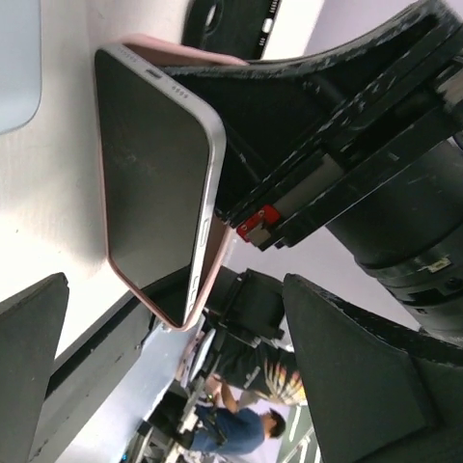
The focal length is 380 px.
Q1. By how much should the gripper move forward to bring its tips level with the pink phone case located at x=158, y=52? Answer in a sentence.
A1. Measured along the approach axis, the fingertips are short of the pink phone case located at x=158, y=52 by 8.1 cm.

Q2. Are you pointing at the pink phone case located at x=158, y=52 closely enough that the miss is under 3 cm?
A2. No

